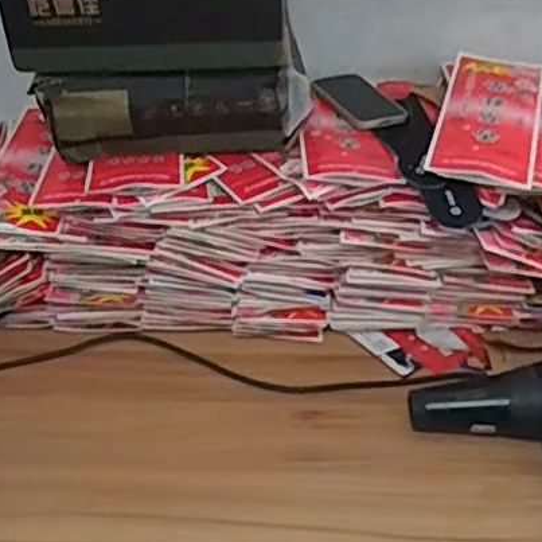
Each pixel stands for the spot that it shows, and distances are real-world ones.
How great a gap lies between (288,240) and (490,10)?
17.65 inches

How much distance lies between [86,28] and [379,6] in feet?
1.44

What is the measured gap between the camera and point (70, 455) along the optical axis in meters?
0.88

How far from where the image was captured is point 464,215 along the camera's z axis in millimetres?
897

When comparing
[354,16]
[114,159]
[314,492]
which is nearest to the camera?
[314,492]

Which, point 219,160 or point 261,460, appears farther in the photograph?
point 219,160

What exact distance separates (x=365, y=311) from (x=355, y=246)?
0.361 feet

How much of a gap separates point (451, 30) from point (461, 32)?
0.052 ft

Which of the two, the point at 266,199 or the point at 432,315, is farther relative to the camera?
the point at 432,315

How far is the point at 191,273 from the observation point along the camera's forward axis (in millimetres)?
1001

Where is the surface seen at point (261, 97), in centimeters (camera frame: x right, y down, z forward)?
(-1.1, -20.6, 91.7)

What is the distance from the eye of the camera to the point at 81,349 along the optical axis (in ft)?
3.35

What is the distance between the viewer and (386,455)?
902 millimetres

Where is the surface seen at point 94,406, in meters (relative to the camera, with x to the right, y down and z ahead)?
(-0.214, 0.165, 0.937)

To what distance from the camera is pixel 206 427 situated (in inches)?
36.24

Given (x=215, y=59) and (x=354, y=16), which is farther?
(x=354, y=16)

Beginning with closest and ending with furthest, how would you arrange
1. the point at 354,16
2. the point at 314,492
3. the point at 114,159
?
the point at 314,492 → the point at 114,159 → the point at 354,16

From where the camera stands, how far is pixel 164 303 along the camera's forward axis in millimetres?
1022

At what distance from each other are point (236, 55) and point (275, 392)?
415 millimetres

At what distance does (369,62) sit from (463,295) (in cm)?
37.0

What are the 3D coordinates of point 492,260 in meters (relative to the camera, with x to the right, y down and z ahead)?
(0.268, -0.013, 0.954)

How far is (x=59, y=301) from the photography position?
101.1cm

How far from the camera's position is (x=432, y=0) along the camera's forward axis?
3.547ft
